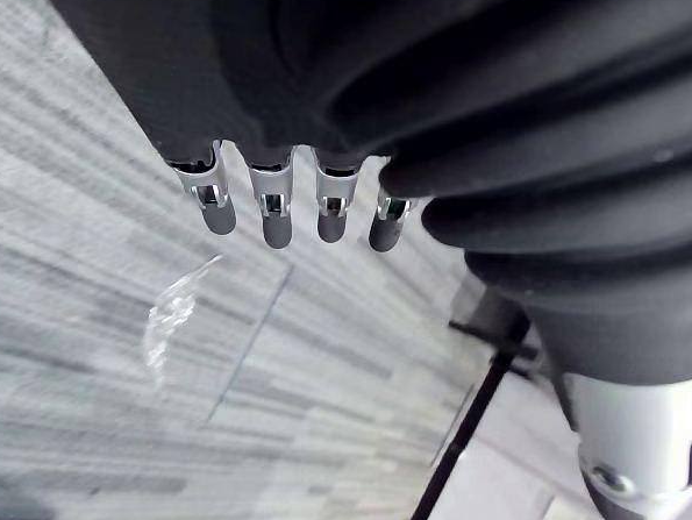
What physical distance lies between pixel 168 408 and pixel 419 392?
69.2 cm

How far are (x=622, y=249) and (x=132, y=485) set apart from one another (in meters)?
0.77

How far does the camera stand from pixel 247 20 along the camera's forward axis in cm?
6.4

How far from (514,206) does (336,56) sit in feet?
0.16

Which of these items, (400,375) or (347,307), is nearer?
(347,307)

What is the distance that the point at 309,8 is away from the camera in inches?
2.49

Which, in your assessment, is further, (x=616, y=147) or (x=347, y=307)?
(x=347, y=307)

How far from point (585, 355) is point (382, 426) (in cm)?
94.8

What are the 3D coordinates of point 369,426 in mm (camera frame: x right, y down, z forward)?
(63, 444, 923)

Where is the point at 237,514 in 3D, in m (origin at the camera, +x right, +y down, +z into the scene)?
(-0.235, 0.554, 0.749)

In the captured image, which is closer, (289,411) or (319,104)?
(319,104)

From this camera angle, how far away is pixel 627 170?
0.07m

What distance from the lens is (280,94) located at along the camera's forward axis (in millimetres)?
78

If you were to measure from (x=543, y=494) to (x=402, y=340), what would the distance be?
593 mm

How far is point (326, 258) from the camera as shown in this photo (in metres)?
0.71

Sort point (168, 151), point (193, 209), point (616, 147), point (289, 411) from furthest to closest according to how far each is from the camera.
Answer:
point (289, 411) > point (193, 209) > point (168, 151) > point (616, 147)

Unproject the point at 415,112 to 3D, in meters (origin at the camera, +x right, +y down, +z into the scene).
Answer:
(0.012, -0.026, 0.062)

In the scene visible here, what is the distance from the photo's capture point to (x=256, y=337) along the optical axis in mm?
658

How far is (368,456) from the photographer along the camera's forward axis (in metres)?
0.95

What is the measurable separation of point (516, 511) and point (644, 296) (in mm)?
1198

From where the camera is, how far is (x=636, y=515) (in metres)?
0.16

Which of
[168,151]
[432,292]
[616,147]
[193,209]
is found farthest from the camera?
[432,292]

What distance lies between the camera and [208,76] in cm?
7.7
